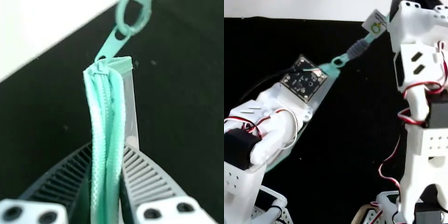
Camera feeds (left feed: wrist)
Estimate the true distance between the spot at pixel (129, 24) and the spot at pixel (203, 134). -> 25.5 cm
how far away is the spot at pixel (34, 100) from the spot at pixel (105, 18) -> 22.0 cm
From the camera, how far is the spot at pixel (34, 100)? -> 40.9 cm
depth check: the spot at pixel (129, 24) beyond the spot at pixel (186, 216)? Return a boolean. -> true
Distance of the spot at pixel (85, 43) from the lens? -> 43.1 cm
How much farther from the viewer is the spot at pixel (105, 18) than the spot at pixel (142, 132)? -> 11.4 cm
